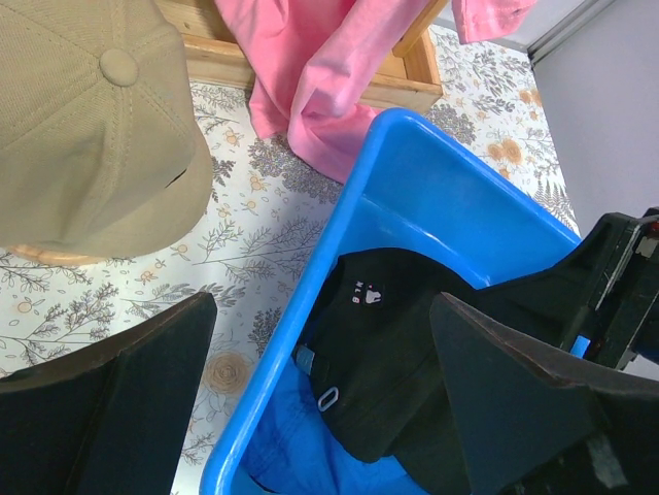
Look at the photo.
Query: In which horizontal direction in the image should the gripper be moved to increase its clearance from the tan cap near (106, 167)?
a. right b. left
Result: a
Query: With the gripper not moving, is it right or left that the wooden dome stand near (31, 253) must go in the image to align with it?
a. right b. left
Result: a
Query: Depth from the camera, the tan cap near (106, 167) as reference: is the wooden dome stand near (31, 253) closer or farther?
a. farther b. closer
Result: a
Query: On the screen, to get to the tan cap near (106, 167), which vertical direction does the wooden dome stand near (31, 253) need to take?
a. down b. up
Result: b
